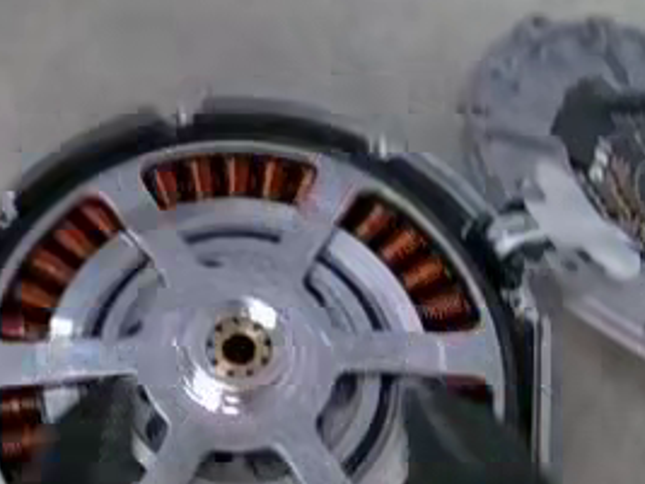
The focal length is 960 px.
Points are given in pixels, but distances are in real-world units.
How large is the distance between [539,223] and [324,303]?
0.035 m

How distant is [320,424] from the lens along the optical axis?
0.472 feet

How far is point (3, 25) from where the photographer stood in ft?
0.651

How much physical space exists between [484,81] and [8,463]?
4.17 inches

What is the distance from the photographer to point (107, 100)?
0.193 metres

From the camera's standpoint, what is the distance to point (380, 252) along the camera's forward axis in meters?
0.156

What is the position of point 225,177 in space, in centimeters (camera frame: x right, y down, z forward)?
(-1.6, -1.1, 15.8)

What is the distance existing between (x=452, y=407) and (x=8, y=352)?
0.065 m

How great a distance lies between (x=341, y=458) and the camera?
142mm

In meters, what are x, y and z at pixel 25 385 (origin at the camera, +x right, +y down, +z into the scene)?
(-0.041, 0.020, 0.126)

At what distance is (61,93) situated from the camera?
192 mm

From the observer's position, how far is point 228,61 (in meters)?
0.200

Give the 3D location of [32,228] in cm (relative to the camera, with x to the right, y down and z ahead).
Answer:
(-4.5, -0.2, 14.5)

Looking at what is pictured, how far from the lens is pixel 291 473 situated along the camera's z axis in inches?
5.51

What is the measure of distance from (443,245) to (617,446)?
50 millimetres

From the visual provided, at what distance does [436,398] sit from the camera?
94 mm
